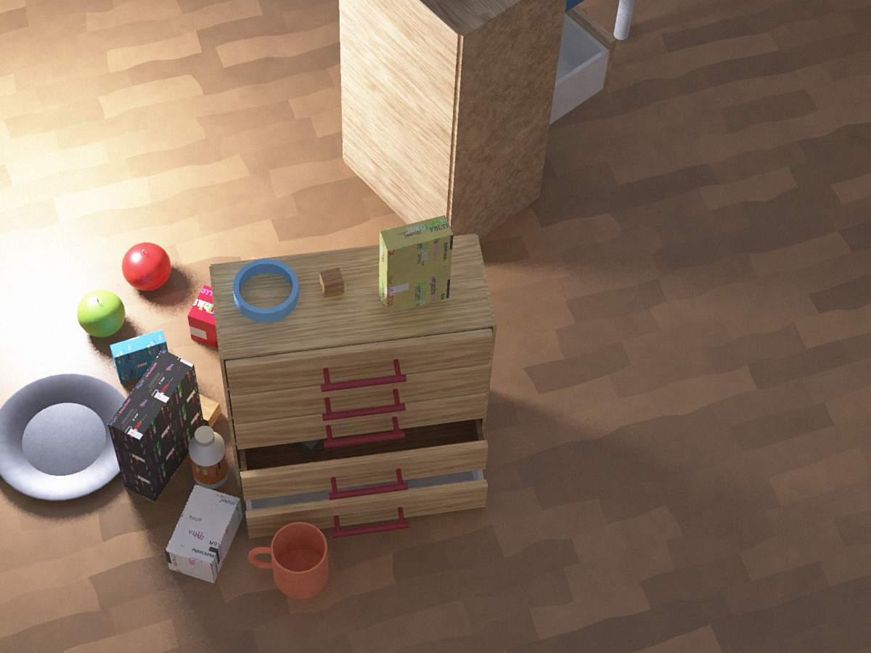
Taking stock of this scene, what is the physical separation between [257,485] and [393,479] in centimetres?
21.2

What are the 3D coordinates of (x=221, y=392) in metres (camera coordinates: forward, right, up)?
(2.835, -0.352, -0.109)

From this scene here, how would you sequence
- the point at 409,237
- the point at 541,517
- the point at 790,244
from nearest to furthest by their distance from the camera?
the point at 409,237
the point at 541,517
the point at 790,244

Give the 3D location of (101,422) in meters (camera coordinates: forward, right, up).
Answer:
(2.794, -0.542, -0.156)

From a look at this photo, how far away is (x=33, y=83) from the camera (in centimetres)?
316.9

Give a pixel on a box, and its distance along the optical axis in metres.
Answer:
(204,533), 2.625 metres

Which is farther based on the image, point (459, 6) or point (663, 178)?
point (663, 178)

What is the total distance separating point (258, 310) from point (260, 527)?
43.0 centimetres

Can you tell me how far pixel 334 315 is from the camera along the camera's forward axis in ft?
7.945

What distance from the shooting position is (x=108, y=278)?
2.947m

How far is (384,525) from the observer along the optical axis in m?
2.662

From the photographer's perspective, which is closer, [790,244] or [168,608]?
[168,608]

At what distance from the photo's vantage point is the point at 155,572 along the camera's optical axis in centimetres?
266.3

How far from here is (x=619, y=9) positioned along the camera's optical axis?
3210 millimetres

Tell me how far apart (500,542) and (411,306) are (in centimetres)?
48.2

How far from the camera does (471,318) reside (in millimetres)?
2426

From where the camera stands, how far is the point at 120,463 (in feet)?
8.750

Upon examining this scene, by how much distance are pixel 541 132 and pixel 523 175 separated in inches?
3.85
